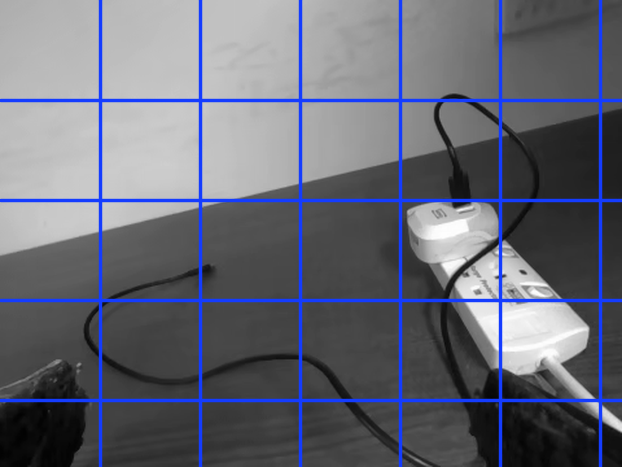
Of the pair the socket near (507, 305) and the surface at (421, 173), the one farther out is the surface at (421, 173).
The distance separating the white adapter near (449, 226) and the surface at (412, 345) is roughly 10.1 cm.
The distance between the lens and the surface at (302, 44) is 53.6 cm.
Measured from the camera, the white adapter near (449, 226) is 34.9 cm away.
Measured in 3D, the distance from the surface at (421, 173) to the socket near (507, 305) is 30.4 cm.
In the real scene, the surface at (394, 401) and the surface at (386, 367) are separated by 2.9 cm, point to point.
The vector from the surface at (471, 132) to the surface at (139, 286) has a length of 50.0 cm.
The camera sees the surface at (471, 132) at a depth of 62.5 cm.
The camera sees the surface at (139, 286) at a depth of 47.1 cm.
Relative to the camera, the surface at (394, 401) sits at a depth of 28.5 cm.
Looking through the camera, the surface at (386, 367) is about 30.9 cm away.
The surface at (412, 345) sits 32.3 cm from the camera.
